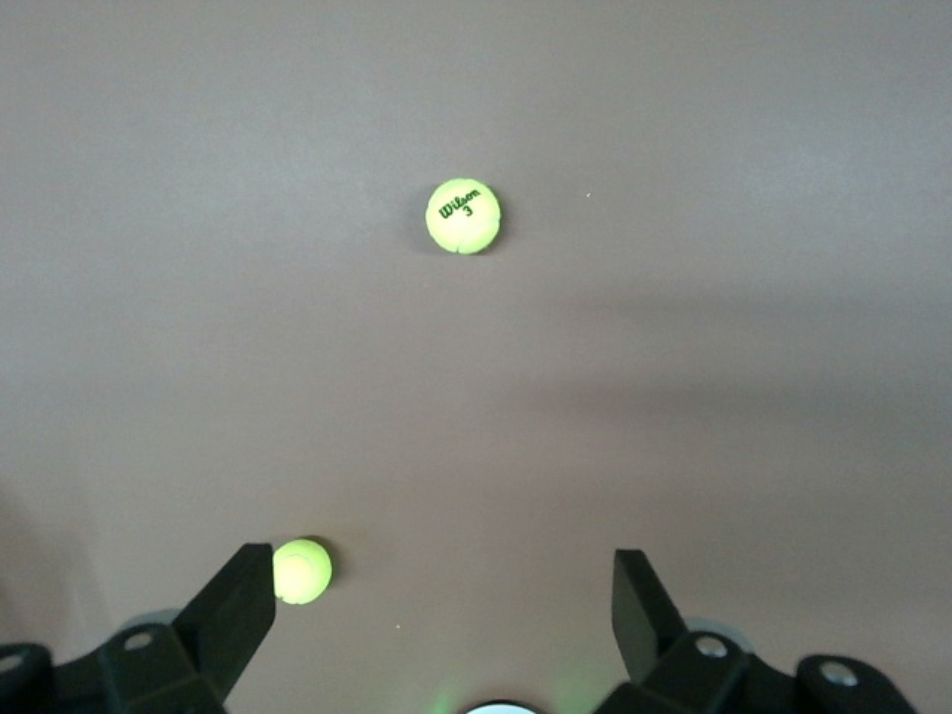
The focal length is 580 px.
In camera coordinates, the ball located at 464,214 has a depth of 517 millimeters.
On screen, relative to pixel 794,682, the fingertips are higher.
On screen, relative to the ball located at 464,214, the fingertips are lower.
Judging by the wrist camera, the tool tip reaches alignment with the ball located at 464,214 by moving up.
